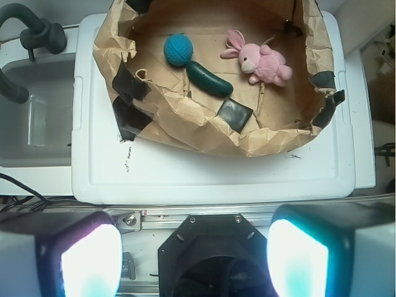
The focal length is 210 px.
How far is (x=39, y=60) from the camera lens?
1.011ft

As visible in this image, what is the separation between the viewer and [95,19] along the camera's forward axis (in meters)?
0.309

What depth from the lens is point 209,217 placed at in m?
0.273

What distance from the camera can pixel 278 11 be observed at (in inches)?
9.58

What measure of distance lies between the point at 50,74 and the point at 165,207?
10.77 inches

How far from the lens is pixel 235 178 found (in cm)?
28.8

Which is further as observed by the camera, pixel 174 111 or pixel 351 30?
pixel 351 30

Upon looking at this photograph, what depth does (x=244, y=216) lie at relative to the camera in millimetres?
282

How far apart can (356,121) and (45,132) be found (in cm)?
47.2

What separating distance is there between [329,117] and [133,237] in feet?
0.903

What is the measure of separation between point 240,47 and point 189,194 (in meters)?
0.221

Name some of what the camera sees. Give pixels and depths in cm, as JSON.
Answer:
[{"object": "white board", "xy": [204, 173], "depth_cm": 28.9}, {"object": "pink plush bunny", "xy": [259, 62], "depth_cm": 26.8}, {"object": "plastic pickle", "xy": [209, 79], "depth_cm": 27.7}, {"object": "textured blue ball", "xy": [178, 50], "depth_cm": 26.4}, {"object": "flat black square block", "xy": [235, 113], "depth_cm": 27.5}, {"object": "crumpled brown paper bowl", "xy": [204, 129], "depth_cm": 18.2}]

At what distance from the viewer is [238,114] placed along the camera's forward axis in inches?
10.81

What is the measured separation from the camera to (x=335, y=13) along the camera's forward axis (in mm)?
294

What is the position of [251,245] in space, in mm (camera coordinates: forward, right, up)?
(261, 83, -122)

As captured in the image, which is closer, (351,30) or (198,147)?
(198,147)

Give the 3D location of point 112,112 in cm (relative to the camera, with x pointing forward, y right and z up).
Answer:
(29.9, -11.2, 5.7)
